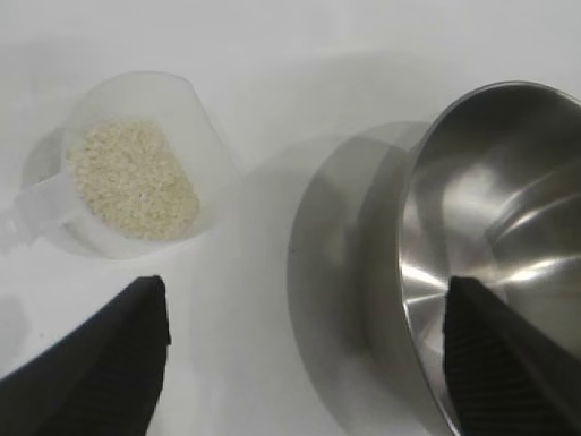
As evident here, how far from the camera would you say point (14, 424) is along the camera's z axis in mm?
72

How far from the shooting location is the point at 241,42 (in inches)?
13.70

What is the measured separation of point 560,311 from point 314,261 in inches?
6.23

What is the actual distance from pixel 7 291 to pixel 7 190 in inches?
1.81

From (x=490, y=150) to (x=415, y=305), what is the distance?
0.11m

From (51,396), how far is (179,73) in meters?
0.27

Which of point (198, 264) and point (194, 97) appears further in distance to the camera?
point (198, 264)

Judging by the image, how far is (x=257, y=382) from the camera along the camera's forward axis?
0.31 metres

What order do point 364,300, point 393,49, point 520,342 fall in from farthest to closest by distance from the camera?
point 393,49 > point 364,300 > point 520,342

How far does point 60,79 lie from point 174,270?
0.366ft

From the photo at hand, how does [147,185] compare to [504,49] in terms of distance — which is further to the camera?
[504,49]

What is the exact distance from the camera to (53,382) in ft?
0.27

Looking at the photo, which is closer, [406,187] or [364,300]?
[406,187]

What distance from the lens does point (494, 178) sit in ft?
1.21

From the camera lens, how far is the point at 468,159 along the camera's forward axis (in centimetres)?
36.2

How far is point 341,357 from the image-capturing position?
33.4 cm

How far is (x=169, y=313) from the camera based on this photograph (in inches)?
4.36

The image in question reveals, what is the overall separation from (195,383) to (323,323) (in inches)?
3.10

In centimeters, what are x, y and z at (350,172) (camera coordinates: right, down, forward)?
(3.8, -2.8, 36.4)

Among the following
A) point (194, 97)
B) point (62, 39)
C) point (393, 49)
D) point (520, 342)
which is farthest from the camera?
point (393, 49)

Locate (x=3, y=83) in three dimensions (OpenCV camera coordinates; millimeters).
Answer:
(-137, -65, 283)

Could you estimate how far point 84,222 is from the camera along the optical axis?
22.4 cm

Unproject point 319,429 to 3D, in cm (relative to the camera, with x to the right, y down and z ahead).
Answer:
(1.6, 11.2, 31.9)
